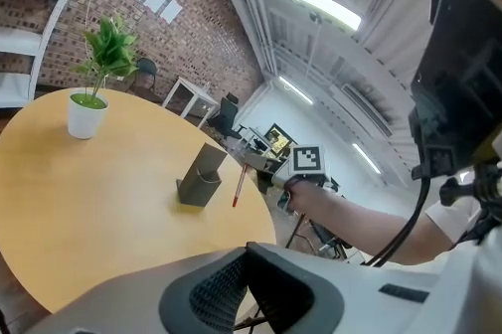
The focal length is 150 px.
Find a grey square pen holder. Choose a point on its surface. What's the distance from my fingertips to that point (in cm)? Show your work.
Where the fingertips would meet: at (255, 242), depth ~ 11.0 cm
Grey square pen holder: at (200, 178), depth ~ 36.8 cm
Forward = object depth - fingertip depth = 36.8 - 11.0 = 25.8 cm
Right of the fingertips ~ -12.1 cm
Down from the fingertips ~ -4.1 cm
Total distance = sqrt(forward**2 + right**2 + down**2) = sqrt(25.8**2 + (-12.1)**2 + (-4.1)**2) = 28.8 cm
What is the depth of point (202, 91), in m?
2.587
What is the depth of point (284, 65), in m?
3.537
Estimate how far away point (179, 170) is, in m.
0.473
